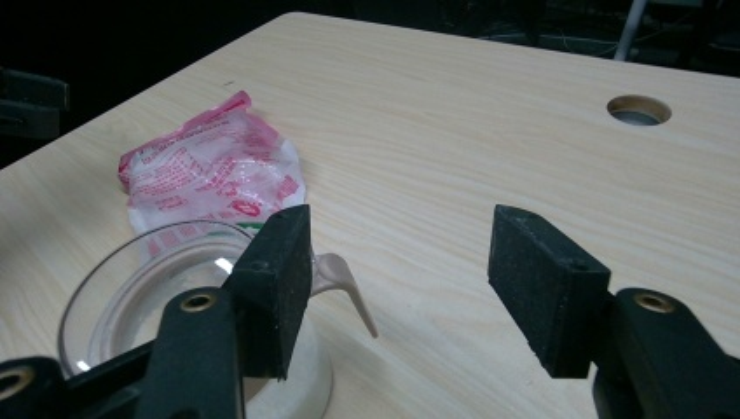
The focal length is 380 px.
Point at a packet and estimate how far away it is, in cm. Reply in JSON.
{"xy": [217, 170], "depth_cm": 31.1}
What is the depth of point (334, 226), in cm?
29.5
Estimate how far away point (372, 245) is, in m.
0.277
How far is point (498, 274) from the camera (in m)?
0.100
